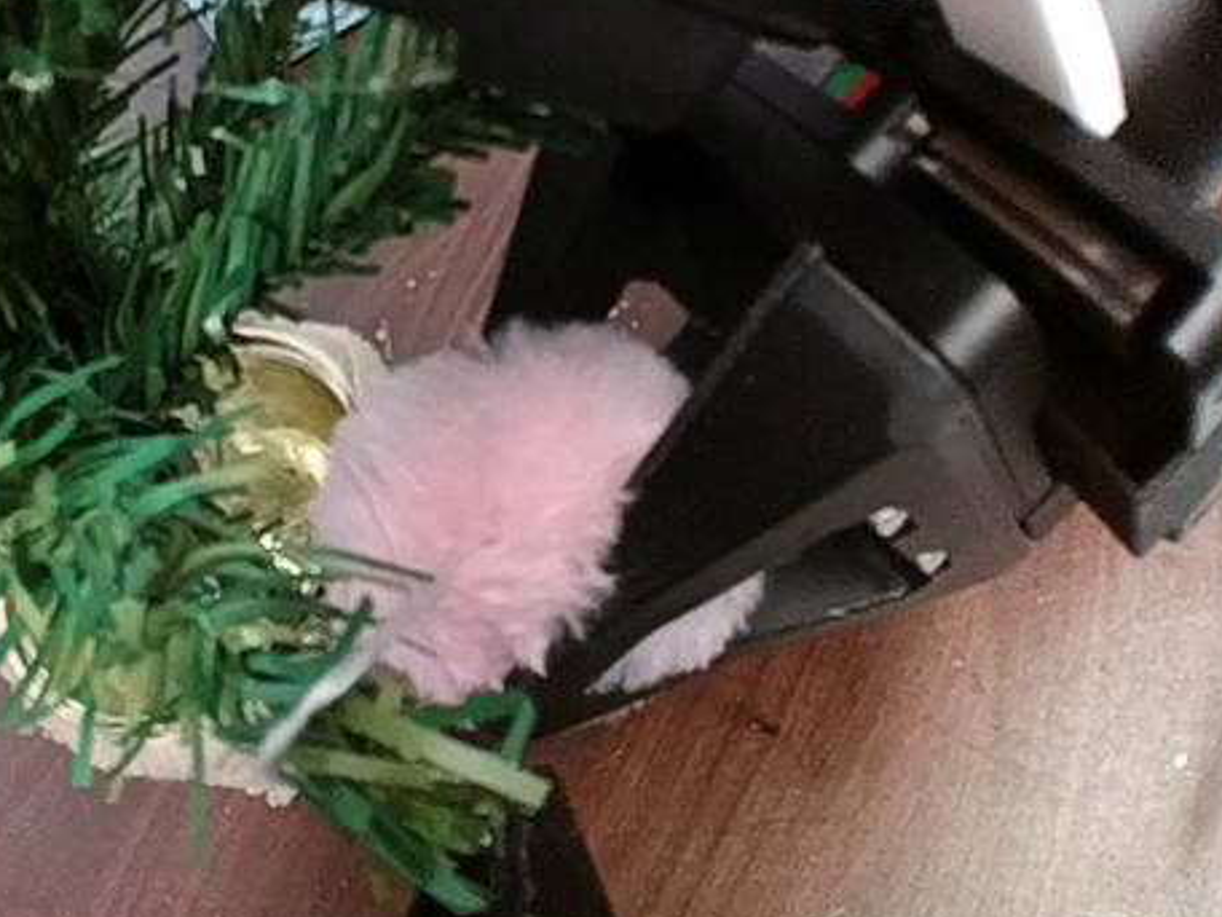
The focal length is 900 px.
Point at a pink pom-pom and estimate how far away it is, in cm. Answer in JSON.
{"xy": [483, 465], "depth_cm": 10.2}
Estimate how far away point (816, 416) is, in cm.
8.1
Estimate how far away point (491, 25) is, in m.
0.05
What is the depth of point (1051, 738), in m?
0.15
